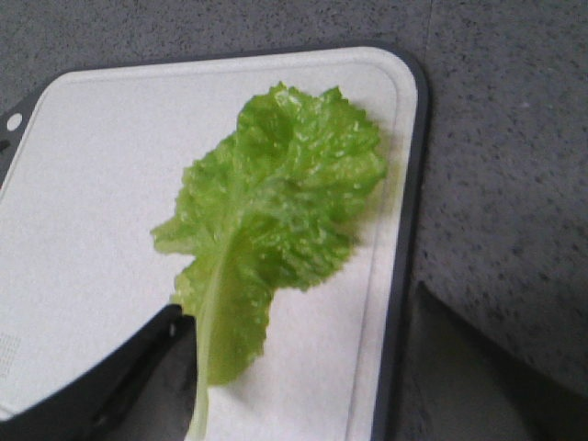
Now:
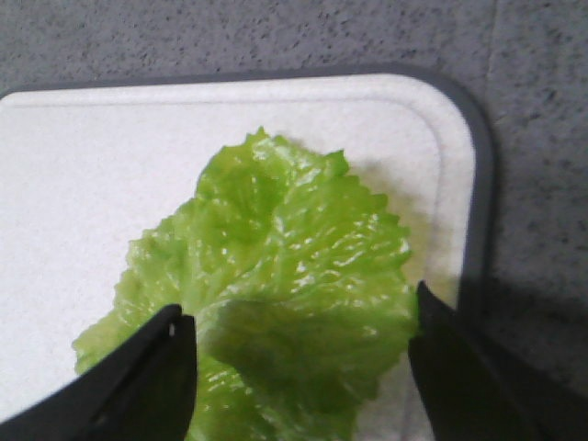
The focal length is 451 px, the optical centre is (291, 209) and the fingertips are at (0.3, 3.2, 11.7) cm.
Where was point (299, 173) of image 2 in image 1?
[310, 103]
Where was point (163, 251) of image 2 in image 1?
[210, 172]
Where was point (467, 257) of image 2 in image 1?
[412, 151]
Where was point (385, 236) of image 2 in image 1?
[364, 134]
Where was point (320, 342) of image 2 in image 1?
[326, 196]
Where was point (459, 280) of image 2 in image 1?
[407, 165]
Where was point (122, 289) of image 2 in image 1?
[180, 201]
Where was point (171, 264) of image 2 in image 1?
[217, 178]
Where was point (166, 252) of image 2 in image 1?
[212, 172]
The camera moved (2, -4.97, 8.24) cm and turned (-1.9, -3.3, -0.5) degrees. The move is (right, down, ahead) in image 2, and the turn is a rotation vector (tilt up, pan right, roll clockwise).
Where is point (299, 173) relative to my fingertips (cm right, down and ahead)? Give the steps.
Match in image 1: (310, 103)
Lens distortion: small
Without the rotation = (310, 103) rotated by (1.9, 3.3, 0.5) degrees = (337, 87)
Shift in y = 87 - 173 = -86 px
Pixels from centre = 87 - 209 = -122 px
Depth = (focal length * move down - pixels from centre * move ahead) / shift = (451 * (-4.97) - (-122) * 8.24) / (-86) = (-2241.47 - (-1005.28)) / (-86) = -1236.19 / (-86) = 14.4 cm
Right of the camera = (x - centre x) * depth / focal length = (299 - 291) * 14.4 / 451 = 0.3 cm
Down from the camera = (y - centre y) * depth / focal length = (173 - 209) * 14.4 / 451 = -1.1 cm
Offset = (right, down, depth) - fingertips = (0.3, -1.1, 14.4) - (0.3, 3.2, 11.7) = (0.0, -4.3, 2.7) cm
Between the fingers? no
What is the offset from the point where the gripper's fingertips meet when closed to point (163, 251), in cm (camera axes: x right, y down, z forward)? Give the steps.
Match in image 1: (210, 172)
Lens distortion: small
Without the rotation = (210, 172) rotated by (1.9, 3.3, 0.5) degrees = (237, 157)
Shift in y = 157 - 251 = -94 px
Pixels from centre = 157 - 209 = -52 px
Depth = (focal length * move down - pixels from centre * move ahead) / shift = (451 * (-4.97) - (-52) * 8.24) / (-94) = (-2241.47 - (-428.48)) / (-94) = -1812.99 / (-94) = 19.3 cm
Right of the camera = (x - centre x) * depth / focal length = (163 - 291) * 19.3 / 451 = -5.5 cm
Down from the camera = (y - centre y) * depth / focal length = (251 - 209) * 19.3 / 451 = 1.8 cm
Offset = (right, down, depth) - fingertips = (-5.5, 1.8, 19.3) - (0.3, 3.2, 11.7) = (-5.8, -1.4, 7.6) cm
Between the fingers? no
